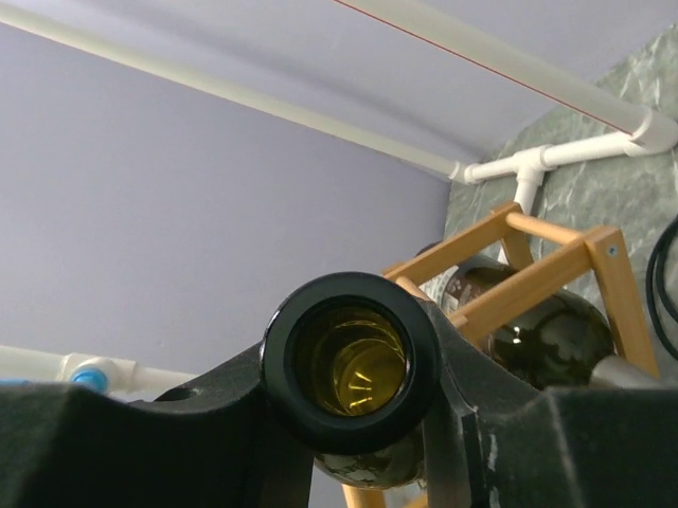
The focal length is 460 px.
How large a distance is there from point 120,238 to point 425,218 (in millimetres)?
514

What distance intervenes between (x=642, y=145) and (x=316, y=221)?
523mm

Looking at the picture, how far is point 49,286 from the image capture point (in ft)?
2.22

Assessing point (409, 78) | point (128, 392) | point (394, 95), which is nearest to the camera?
point (128, 392)

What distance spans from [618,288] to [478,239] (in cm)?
11.9

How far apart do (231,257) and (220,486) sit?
70.9 cm

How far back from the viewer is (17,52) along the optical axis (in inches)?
28.94

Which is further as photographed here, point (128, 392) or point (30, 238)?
point (30, 238)

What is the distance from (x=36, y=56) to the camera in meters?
0.74

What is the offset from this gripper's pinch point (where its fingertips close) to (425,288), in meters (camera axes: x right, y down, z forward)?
(0.064, 0.012, 0.246)

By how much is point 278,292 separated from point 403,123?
34.9 centimetres

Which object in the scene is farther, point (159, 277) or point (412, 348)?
point (159, 277)

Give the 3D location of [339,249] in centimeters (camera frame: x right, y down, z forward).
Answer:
(0.3, -0.8, 81.0)

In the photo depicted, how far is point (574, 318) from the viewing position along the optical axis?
27.2 centimetres

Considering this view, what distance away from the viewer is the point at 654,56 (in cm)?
45.5

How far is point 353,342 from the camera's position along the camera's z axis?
0.362 feet

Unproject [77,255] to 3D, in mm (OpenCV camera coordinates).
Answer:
(-369, 2, 695)

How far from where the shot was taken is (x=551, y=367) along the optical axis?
0.27 metres

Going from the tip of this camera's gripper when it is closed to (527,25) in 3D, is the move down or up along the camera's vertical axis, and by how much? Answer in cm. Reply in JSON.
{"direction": "up", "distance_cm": 28.4}

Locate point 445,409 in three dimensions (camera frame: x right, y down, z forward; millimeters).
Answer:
(18, 26, 76)

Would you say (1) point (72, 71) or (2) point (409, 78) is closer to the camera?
(2) point (409, 78)

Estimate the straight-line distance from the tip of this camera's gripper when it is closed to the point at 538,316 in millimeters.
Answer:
176

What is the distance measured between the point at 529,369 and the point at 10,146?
757mm

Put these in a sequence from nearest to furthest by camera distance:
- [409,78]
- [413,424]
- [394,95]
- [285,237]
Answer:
[413,424], [409,78], [394,95], [285,237]

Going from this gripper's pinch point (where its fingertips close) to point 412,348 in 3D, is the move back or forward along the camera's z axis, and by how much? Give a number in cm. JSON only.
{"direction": "back", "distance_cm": 5.8}

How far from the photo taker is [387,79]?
67.2 centimetres

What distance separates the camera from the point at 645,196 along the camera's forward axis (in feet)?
1.37
